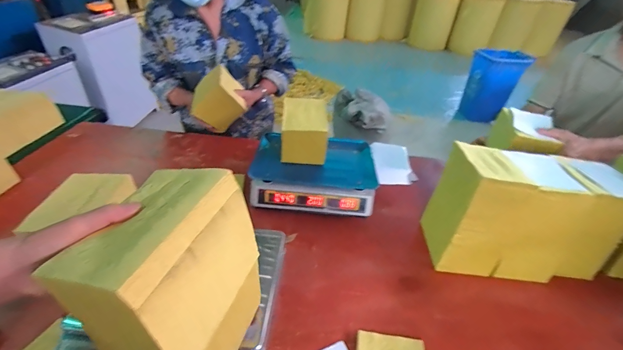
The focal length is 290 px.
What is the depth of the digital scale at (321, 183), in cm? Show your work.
Opposite edges: (247, 171), (378, 183)
True size ≈ 37.4 cm
Apparent size = sqrt((378 - 247)^2 + (183 - 171)^2) = 132 px
Distance from the camera = focal length * true size / apparent size = 290 * 37.4 / 132 = 82.2 cm
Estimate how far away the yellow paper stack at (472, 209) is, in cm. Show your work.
Opposite edges: (498, 150), (444, 272)
True size ≈ 30.3 cm
Apparent size = sqrt((498 - 444)^2 + (272 - 150)^2) = 133 px
Distance from the camera = focal length * true size / apparent size = 290 * 30.3 / 133 = 66.1 cm
